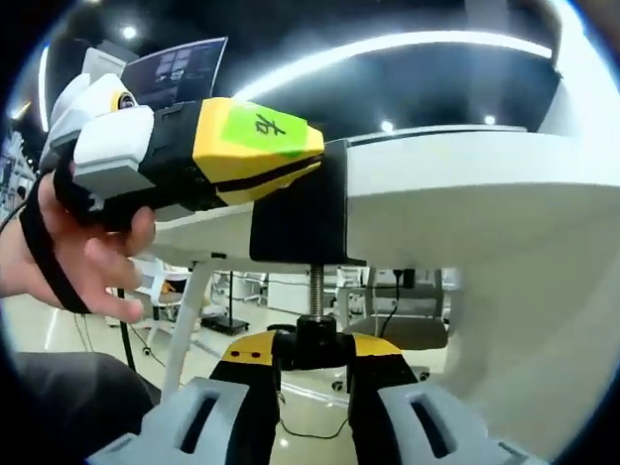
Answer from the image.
Work out how far point 275,346 is from the camera's viewpoint. Measure in centimeters. Reply in plain English.
About 8.9 centimetres.
Work out how far point 402,204 is from the camera's viewpoint. Measure in centimeters. Reply in plain English.
About 8.6 centimetres.
Work out how far point 305,136 is from the camera's viewpoint. Measure in centimeters. Reply in plain English.
About 7.4 centimetres.
Work out how far point 189,163 is from the camera's viewpoint. Measure in centimeters. Reply in plain English.
About 5.6 centimetres.
Work out how far point 247,331 is from the camera's viewpoint. Measure in centimeters. Reply in plain English.
About 176.7 centimetres.
Work out how far point 218,174 is from the camera's viewpoint. Measure in centimeters. Reply in plain English.
About 6.7 centimetres.
Is point 274,146 more than 3 centimetres from where the picture was taken? Return a boolean.
True
